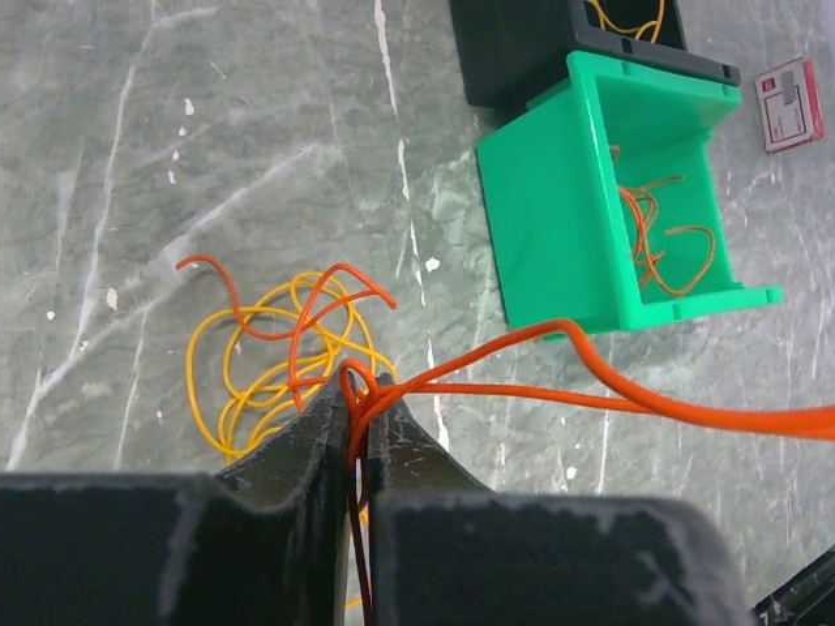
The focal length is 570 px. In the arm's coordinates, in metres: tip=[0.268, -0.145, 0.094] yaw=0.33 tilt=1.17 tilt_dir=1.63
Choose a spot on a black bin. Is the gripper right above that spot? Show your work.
Black bin: pixel (518, 35)
Going straight down, the gripper lands at: (255, 396)
Gap right in the image ≈ 0.097 m
Gap up in the image ≈ 0.170 m
Image right, in the arm's axes = (cos(yaw), sin(yaw)) = (cos(0.33), sin(0.33)) = (0.946, 0.324)
Image up, in the arm's axes = (-sin(yaw), cos(yaw)) = (-0.324, 0.946)
Move = gap right × image right + gap up × image up = 0.097 × (0.946, 0.324) + 0.170 × (-0.324, 0.946) = (0.037, 0.192) m
Target = tip + move = (0.268, -0.145) + (0.037, 0.192) = (0.305, 0.047) m
Distance to move = √(0.037² + 0.192²) = 0.196 m
Lined up (within 0.02 m)? 0.196 ≥ 0.02, so no
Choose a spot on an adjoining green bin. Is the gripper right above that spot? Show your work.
Adjoining green bin: pixel (633, 107)
Going straight down, the gripper lands at: (255, 396)
Gap right in the image ≈ 0.163 m
Gap up in the image ≈ 0.149 m
Image right, in the arm's axes = (cos(yaw), sin(yaw)) = (cos(0.33), sin(0.33)) = (0.946, 0.324)
Image up, in the arm's axes = (-sin(yaw), cos(yaw)) = (-0.324, 0.946)
Move = gap right × image right + gap up × image up = 0.163 × (0.946, 0.324) + 0.149 × (-0.324, 0.946) = (0.106, 0.194) m
Target = tip + move = (0.268, -0.145) + (0.106, 0.194) = (0.374, 0.049) m
Distance to move = √(0.106² + 0.194²) = 0.221 m
Lined up (within 0.02 m)? 0.221 ≥ 0.02, so no
